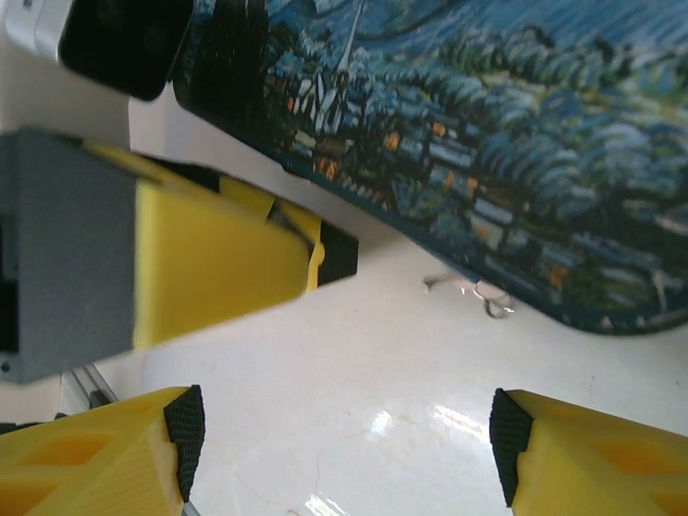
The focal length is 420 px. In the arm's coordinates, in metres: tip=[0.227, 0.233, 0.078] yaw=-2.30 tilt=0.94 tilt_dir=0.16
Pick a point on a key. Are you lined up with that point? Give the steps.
Key: at (474, 290)
Going straight down, the gripper lands at: (494, 369)
Gap right in the image: about -0.003 m
Gap up in the image: about 0.026 m
Image right, in the arm's axes = (cos(yaw), sin(yaw)) = (cos(-2.30), sin(-2.30)) = (-0.666, -0.746)
Image up, in the arm's axes = (-sin(yaw), cos(yaw)) = (0.746, -0.666)
Move = gap right * image right + gap up * image up = -0.003 * (-0.666, -0.746) + 0.026 * (0.746, -0.666) = (0.021, -0.015) m
Goal = tip + move = (0.227, 0.233) + (0.021, -0.015) = (0.248, 0.218) m
Distance to move = sqrt(0.021^2 + (-0.015)^2) = 0.026 m
Lined up (within 0.02 m)? 0.026 >= 0.02, so no
